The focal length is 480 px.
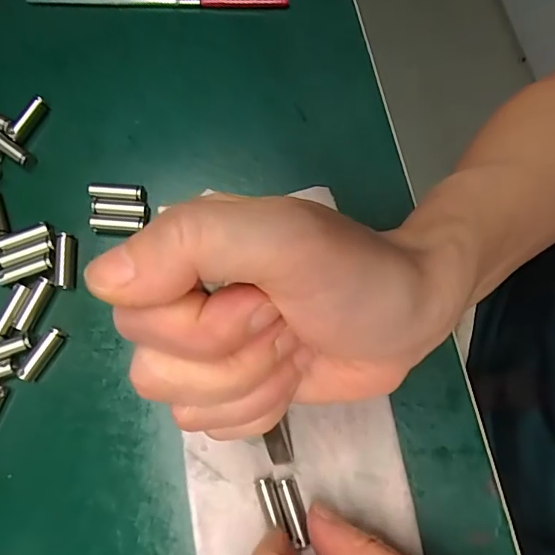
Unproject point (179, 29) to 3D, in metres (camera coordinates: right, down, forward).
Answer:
(-0.051, -0.129, 0.247)

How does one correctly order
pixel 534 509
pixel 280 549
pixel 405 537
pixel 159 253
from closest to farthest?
pixel 159 253 < pixel 280 549 < pixel 405 537 < pixel 534 509

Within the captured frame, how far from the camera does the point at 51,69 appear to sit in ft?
0.798

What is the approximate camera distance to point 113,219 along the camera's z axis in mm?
216

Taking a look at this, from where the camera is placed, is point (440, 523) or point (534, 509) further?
point (534, 509)

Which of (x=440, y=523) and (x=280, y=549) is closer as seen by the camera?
(x=280, y=549)

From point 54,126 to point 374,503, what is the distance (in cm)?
22.5

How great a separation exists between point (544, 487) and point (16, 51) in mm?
386

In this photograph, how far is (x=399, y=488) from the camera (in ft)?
0.624

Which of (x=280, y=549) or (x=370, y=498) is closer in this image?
(x=280, y=549)

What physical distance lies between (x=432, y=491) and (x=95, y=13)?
0.282m

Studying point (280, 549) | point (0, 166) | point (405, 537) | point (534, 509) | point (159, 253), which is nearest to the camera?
point (159, 253)

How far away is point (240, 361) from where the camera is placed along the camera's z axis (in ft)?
0.408

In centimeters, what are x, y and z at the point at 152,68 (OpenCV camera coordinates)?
(-6.4, -10.8, 24.3)

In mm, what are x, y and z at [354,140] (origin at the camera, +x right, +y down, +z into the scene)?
(39, -69, 242)

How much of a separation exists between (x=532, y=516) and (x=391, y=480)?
0.563ft

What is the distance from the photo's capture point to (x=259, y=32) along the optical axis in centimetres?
25.5

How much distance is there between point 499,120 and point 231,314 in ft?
0.612

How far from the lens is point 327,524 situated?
169 millimetres

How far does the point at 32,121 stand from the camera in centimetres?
23.0

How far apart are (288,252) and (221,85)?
0.167 m

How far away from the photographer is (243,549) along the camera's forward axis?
0.623 ft

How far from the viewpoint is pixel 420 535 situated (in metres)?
0.187
